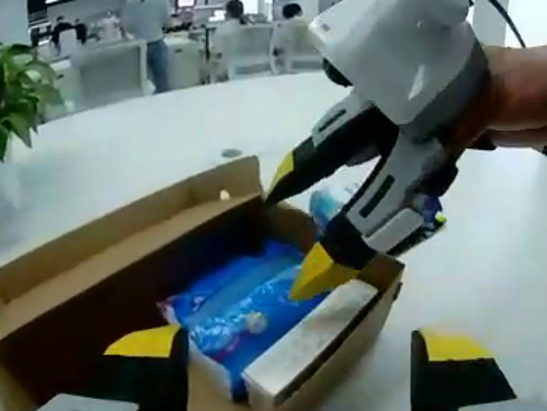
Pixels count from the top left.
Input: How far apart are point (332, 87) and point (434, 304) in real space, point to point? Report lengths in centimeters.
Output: 88 centimeters.
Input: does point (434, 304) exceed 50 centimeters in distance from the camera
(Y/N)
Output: N.
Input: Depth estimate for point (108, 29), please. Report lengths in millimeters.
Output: 4294 millimeters.
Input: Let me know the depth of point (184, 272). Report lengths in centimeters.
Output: 26 centimeters.
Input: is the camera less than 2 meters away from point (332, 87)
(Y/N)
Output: Y.
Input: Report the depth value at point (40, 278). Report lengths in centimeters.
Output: 29 centimeters.
